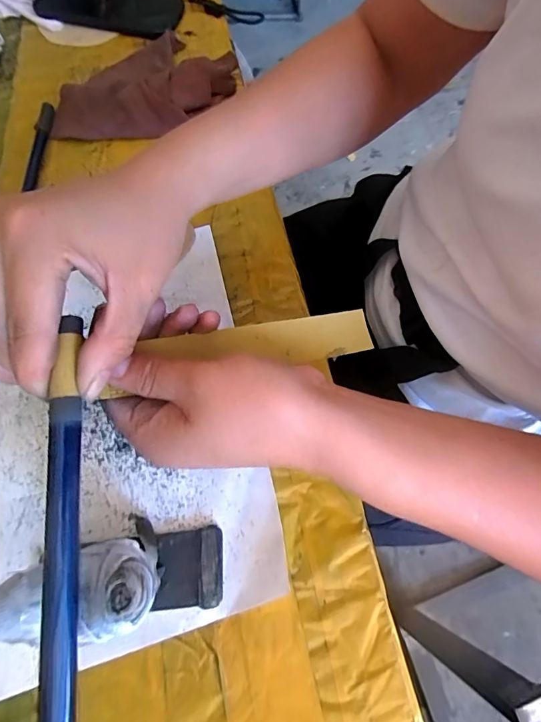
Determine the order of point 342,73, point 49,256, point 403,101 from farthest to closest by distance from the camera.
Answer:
point 403,101, point 342,73, point 49,256

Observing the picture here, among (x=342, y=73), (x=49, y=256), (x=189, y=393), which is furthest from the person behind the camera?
(x=342, y=73)

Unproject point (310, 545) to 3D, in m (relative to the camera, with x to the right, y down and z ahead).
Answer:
(0.028, 0.112, 0.296)

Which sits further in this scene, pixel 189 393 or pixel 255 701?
pixel 255 701

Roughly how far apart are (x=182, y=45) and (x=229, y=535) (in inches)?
19.88

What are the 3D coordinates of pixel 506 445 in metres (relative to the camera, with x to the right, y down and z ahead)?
(0.133, 0.043, 0.239)

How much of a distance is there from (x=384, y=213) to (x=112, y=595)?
37.5cm

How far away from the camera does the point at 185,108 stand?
39.6cm

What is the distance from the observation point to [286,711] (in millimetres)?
268

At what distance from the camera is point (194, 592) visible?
287mm

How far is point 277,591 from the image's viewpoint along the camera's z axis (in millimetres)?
278

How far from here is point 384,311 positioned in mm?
372

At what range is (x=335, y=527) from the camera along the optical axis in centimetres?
29.8

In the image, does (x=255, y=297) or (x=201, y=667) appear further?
(x=255, y=297)

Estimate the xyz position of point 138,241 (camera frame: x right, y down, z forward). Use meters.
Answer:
(-0.061, -0.059, 0.197)

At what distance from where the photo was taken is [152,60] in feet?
1.39

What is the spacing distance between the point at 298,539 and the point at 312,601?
0.03 m

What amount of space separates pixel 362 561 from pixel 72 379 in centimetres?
20.8

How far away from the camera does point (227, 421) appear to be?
200 mm

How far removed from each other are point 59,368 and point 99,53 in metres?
0.46

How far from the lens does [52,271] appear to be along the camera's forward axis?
7.08 inches

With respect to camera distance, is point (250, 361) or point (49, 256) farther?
point (250, 361)

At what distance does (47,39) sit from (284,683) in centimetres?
63.9
